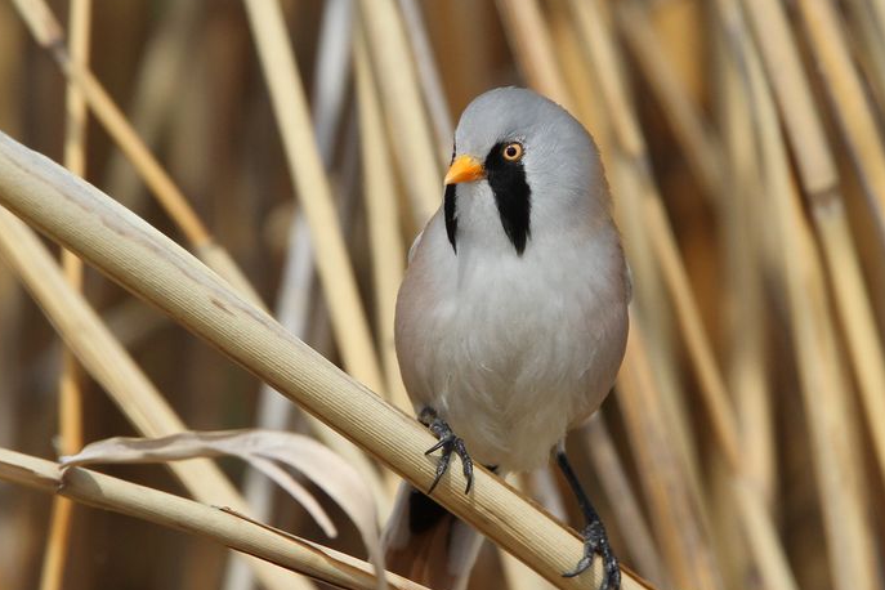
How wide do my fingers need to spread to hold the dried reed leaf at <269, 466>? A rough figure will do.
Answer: 8 millimetres.
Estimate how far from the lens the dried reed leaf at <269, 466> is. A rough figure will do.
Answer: 395 millimetres.
